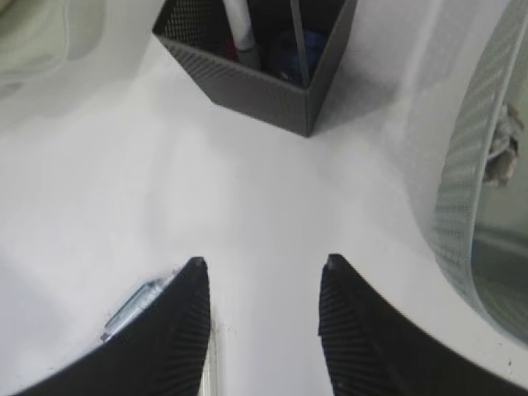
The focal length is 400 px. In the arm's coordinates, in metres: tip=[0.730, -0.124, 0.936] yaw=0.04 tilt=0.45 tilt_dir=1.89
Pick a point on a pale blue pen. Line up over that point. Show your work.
Pale blue pen: pixel (136, 304)
Going straight down, the gripper lands at: (286, 221)
Offset right in the image ≈ -0.096 m
Offset up in the image ≈ -0.052 m
Image right, in the arm's axes = (cos(yaw), sin(yaw)) = (cos(0.04), sin(0.04)) = (0.999, 0.040)
Image up, in the arm's axes = (-sin(yaw), cos(yaw)) = (-0.040, 0.999)
Move = offset right × image right + offset up × image up = -0.096 × (0.999, 0.040) + (-0.052) × (-0.040, 0.999) = (-0.094, -0.056) m
Goal = tip + move = (0.730, -0.124) + (-0.094, -0.056) = (0.636, -0.180) m
Length of the move = √((-0.094)² + (-0.056)²) = 0.109 m
Lined up before the move (within 0.02 m)? 0.109 ≥ 0.02, so no
